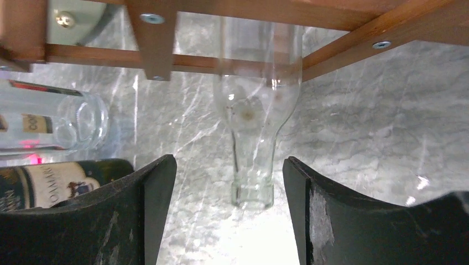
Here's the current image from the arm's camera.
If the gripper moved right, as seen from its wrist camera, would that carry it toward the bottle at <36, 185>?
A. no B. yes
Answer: A. no
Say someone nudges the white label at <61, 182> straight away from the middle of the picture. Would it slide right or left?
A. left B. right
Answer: A. left
